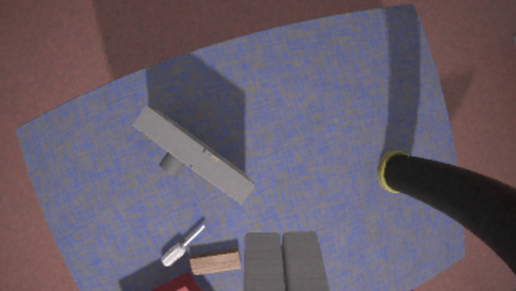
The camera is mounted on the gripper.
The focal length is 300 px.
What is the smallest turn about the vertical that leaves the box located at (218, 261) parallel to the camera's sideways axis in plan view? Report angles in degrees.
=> 8 deg
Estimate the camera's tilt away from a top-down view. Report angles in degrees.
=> 9 deg
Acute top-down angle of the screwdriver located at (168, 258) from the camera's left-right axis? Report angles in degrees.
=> 43 deg
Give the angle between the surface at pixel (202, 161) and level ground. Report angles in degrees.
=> 1 deg
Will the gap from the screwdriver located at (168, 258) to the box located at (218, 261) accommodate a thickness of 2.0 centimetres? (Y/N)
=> N
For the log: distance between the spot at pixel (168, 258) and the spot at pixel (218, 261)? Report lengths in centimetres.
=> 9.5 centimetres
